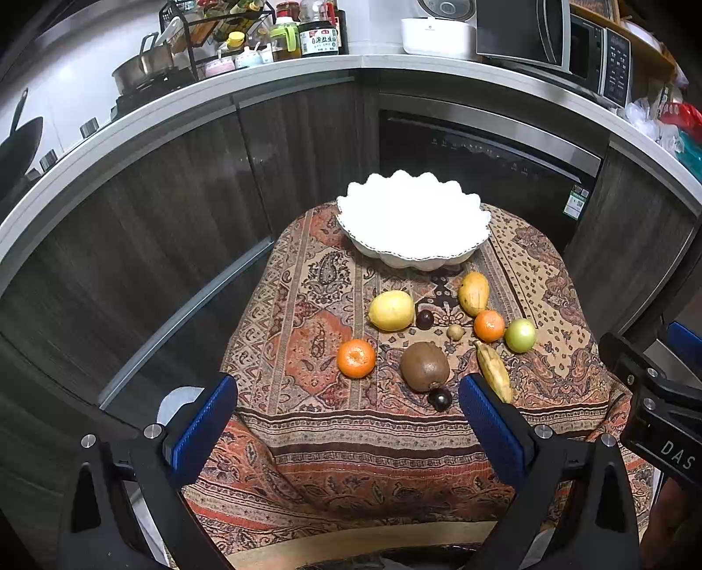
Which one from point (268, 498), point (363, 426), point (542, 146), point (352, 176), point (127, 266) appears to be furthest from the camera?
point (352, 176)

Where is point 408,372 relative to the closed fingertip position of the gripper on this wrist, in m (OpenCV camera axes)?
(0.070, 0.052, 0.169)

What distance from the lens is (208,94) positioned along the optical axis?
0.303 meters

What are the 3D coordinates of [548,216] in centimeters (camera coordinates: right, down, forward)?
(49.9, -20.3, 51.5)

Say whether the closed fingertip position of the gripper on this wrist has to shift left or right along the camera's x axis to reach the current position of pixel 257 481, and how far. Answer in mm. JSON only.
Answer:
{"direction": "left", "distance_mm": 94}

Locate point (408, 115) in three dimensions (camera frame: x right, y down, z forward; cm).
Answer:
(15.9, -48.1, 58.3)

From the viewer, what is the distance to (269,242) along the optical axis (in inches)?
24.71

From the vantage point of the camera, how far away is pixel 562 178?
0.427 metres

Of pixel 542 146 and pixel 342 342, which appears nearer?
pixel 342 342

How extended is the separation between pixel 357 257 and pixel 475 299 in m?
0.217

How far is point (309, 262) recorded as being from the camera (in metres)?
0.474

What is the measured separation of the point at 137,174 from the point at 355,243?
0.379 metres

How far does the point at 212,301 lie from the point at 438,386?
49.7 cm

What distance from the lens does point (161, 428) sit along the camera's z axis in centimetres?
6.4

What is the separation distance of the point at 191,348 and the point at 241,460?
412 millimetres

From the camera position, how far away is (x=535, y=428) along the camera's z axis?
64 mm

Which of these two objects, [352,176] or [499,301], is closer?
[499,301]

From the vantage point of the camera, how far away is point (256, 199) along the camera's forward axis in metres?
0.532

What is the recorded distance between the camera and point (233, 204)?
1.611ft

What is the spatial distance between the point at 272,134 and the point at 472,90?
0.460 meters

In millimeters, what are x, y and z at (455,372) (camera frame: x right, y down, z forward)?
(141, 98, 327)

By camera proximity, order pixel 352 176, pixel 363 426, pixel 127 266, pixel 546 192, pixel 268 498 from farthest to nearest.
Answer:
pixel 352 176 > pixel 546 192 > pixel 127 266 > pixel 363 426 > pixel 268 498

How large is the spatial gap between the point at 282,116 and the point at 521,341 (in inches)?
23.62

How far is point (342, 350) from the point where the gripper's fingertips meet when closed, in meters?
0.195

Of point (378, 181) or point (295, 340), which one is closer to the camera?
point (295, 340)

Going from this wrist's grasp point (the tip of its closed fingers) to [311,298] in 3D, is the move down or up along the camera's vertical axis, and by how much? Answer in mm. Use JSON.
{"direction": "up", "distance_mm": 33}

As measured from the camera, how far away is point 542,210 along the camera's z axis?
0.517 m
